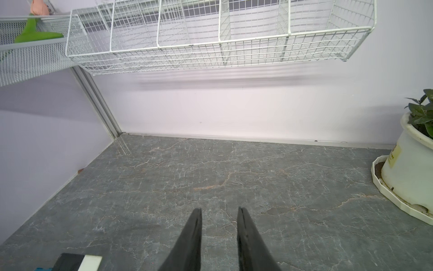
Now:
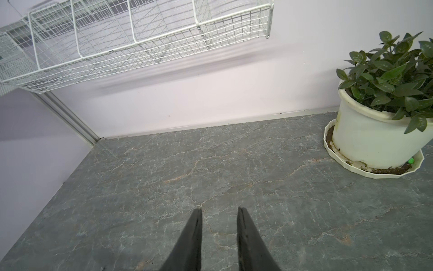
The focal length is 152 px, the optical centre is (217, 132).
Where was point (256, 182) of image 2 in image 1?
[300, 208]
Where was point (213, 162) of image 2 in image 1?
[248, 178]
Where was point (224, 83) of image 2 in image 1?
[267, 101]
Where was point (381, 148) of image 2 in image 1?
out of view
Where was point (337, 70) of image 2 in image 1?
[411, 105]
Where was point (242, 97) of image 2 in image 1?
[281, 117]
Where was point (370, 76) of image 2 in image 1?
out of view
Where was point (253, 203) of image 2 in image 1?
[299, 231]
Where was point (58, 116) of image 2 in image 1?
[91, 103]
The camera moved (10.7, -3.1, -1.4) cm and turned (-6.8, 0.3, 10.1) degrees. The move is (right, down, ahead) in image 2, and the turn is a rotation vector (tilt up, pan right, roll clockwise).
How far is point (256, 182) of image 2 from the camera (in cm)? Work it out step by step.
Same point in image 1: (300, 208)
Lens distortion: small, but non-square pixels can throw off triangulation
Estimated depth: about 36.1 cm
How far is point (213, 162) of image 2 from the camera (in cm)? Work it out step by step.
Same point in image 1: (248, 178)
Lens distortion: small
With the camera's turn undone = (248, 178) rotated by (6.8, -0.3, -10.1) degrees = (252, 153)
Shift in x = 252 - 213 = 39 px
Pixels from centre = 252 - 217 = 35 px
Depth = (focal length * move right - pixels from centre * move ahead) / shift = (152 * 10.7 - 35 * (-1.4)) / 39 = (1626.4 - (-49)) / 39 = 1675.4 / 39 = 43.0 cm
